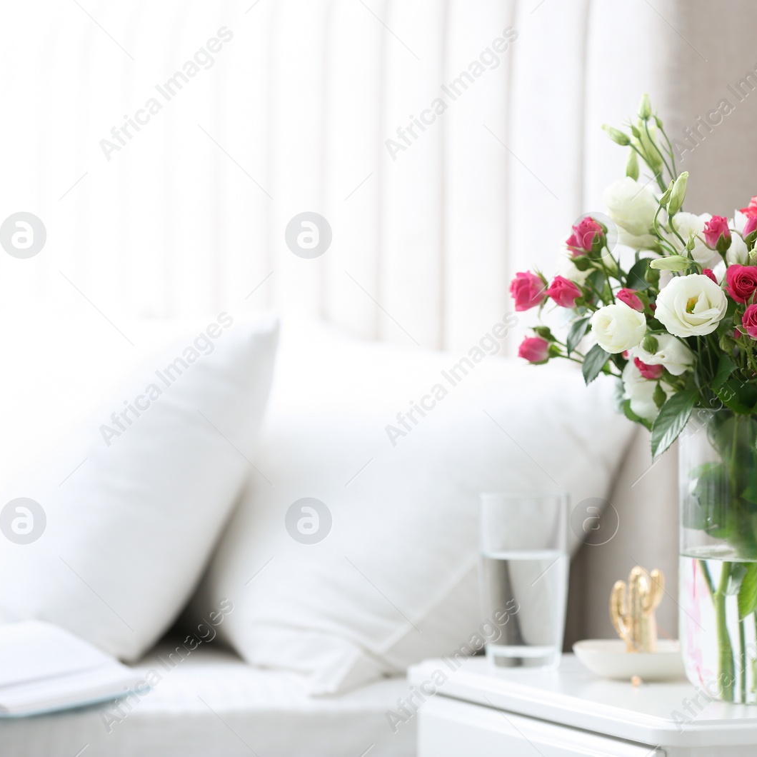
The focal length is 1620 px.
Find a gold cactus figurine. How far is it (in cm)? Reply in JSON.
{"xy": [638, 608], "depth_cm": 144.5}
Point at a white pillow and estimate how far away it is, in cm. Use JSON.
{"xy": [393, 500], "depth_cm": 162.1}
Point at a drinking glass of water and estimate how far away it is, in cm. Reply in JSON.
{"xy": [523, 576], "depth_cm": 148.0}
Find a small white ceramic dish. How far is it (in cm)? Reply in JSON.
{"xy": [630, 661], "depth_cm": 139.9}
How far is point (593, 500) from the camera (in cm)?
168.4
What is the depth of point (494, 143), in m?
1.926
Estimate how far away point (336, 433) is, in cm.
169.1
